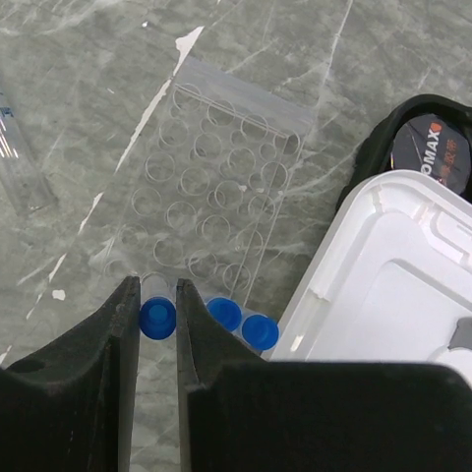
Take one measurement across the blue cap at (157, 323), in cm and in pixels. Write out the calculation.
Real span ≈ 1.3 cm
Endpoints: (157, 297), (157, 339)
Span in pixels = 339 - 297 = 42 px
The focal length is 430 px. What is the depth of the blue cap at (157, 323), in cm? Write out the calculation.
Distance = focal length * real span / span in pixels = 430 * 1.3 / 42 = 13.3 cm
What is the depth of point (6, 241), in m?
0.232
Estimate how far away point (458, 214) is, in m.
0.225
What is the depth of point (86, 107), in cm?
24.0
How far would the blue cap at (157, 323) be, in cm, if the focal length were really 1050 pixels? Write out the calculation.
Distance = focal length * real span / span in pixels = 1050 * 1.3 / 42 = 32.5 cm
